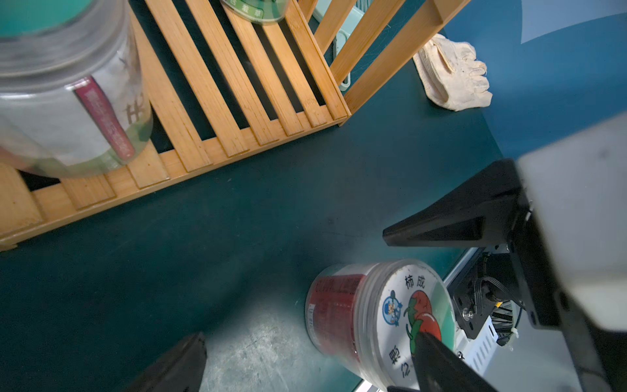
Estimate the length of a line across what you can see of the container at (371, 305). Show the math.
True size: about 11.1 cm
Edge pixels: (308, 332), (454, 320)
Apparent size = sqrt((454 - 308)^2 + (332 - 320)^2) = 146 px
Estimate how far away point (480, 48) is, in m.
0.451
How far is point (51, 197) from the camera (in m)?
0.122
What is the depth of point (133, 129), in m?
0.123
